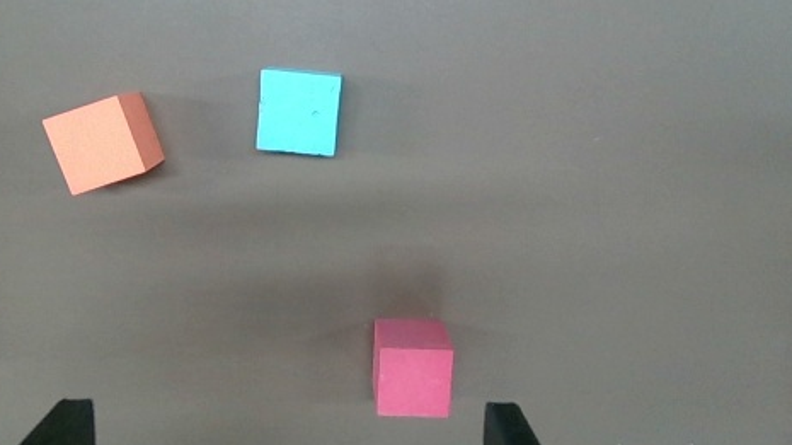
Viewed upside down, would the orange block at 103,142 look higher in the photo than the pink block at 414,348?
Answer:
No.
If the photo were flipped upside down, which of the orange block at 103,142 or the pink block at 414,348 would end up nearer the bottom edge?
Answer:
The orange block.
If a printed copy of the photo were rotated by 180 degrees twice, where would the orange block at 103,142 be, left or right?
Answer:
Left.
